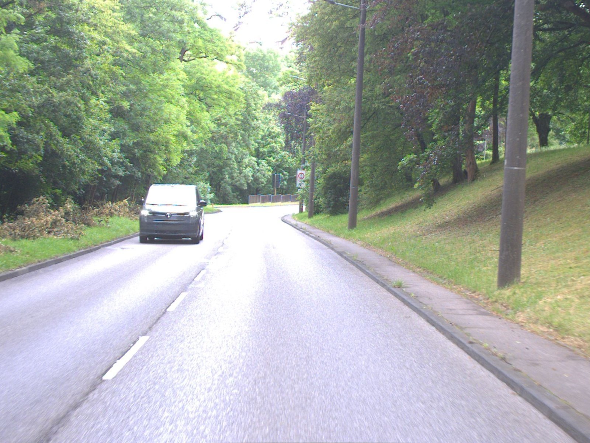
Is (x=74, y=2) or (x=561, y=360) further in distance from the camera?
(x=74, y=2)

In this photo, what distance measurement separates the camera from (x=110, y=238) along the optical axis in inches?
1394

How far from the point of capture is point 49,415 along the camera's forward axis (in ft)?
28.6

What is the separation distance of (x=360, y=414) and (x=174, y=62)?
2276 inches

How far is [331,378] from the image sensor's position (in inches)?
422

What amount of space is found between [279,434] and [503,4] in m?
33.3

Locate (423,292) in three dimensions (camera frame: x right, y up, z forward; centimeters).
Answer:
(202, -110, 1983)

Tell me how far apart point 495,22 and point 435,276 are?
12.8 m

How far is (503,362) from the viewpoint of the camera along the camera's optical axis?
11.3 metres

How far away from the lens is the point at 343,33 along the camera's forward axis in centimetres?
5472

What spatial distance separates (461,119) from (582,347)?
29.6 m

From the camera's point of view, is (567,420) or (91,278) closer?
(567,420)

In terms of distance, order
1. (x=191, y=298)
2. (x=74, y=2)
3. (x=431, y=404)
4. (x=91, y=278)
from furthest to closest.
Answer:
1. (x=74, y=2)
2. (x=91, y=278)
3. (x=191, y=298)
4. (x=431, y=404)

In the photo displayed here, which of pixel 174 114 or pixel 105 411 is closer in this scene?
pixel 105 411

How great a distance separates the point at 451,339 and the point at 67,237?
63.0 ft

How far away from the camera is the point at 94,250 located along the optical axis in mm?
32224

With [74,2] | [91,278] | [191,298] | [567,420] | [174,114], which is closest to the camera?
[567,420]

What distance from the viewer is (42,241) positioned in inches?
1195

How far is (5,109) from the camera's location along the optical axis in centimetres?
2773

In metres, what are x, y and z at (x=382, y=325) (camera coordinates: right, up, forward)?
(1.06, -1.25, 15.31)

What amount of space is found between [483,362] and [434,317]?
4007 millimetres

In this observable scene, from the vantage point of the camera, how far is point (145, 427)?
831cm

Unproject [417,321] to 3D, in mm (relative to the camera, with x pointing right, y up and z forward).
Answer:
(1540, -1246, 15874)
